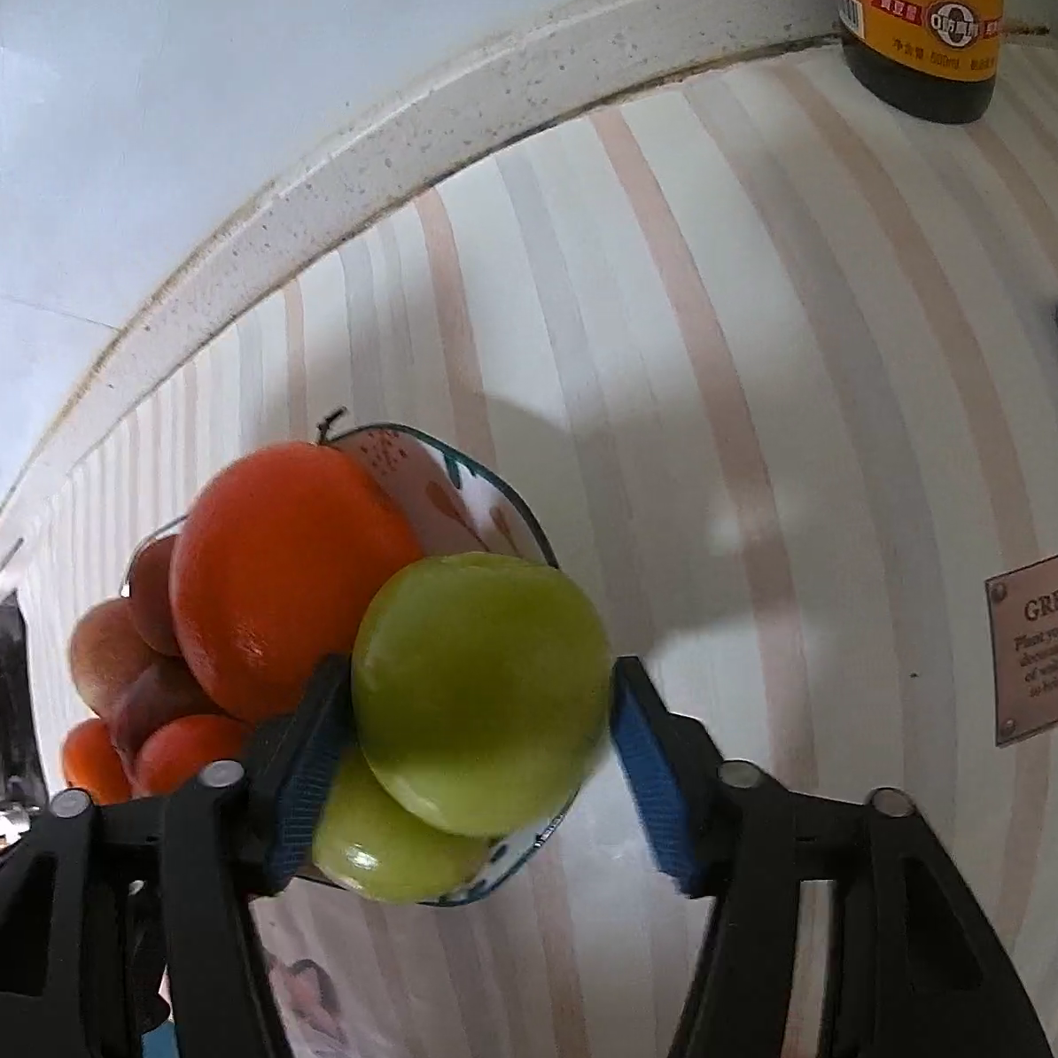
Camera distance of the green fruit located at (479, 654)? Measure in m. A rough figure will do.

0.09 meters

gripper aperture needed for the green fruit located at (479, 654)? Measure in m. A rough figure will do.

0.05 meters

